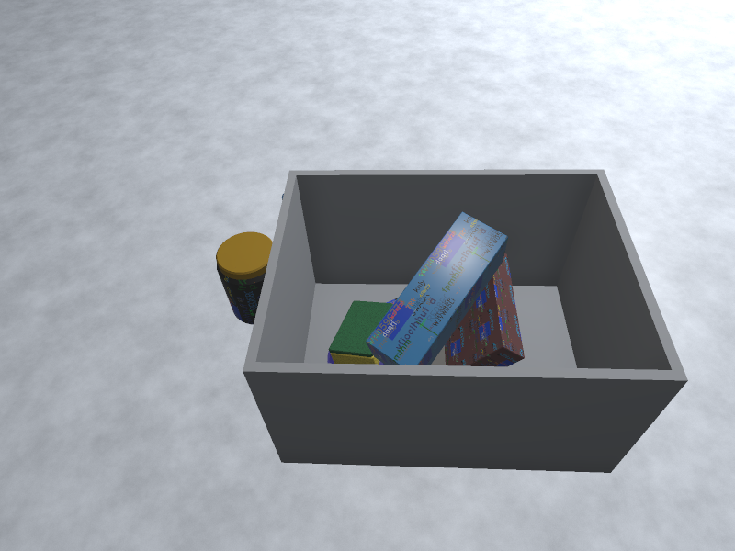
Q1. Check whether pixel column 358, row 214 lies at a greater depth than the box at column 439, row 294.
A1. Yes

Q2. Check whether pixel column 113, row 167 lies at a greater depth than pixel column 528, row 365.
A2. Yes

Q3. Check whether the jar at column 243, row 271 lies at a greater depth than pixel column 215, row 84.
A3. No

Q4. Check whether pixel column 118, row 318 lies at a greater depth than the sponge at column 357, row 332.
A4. Yes

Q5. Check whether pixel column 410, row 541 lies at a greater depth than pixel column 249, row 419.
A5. No

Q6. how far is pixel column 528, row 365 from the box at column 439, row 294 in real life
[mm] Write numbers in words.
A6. Two hundred fifteen millimetres

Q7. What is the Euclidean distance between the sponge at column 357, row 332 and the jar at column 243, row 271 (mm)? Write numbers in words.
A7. One hundred seventy-five millimetres

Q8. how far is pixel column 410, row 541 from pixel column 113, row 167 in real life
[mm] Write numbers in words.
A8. Nine hundred seven millimetres

